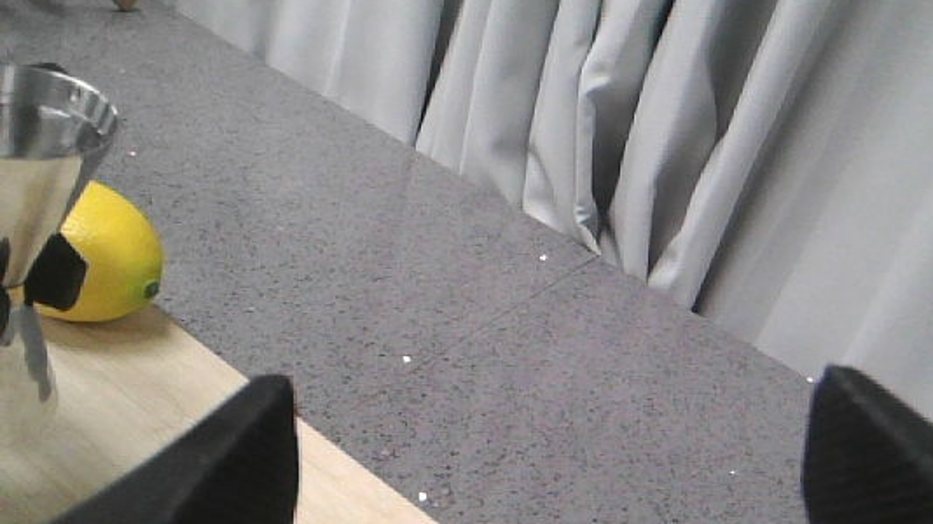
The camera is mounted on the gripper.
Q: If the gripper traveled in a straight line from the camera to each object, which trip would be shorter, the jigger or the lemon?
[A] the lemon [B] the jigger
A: B
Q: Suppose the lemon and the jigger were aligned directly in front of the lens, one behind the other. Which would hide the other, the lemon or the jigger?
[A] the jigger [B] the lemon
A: A
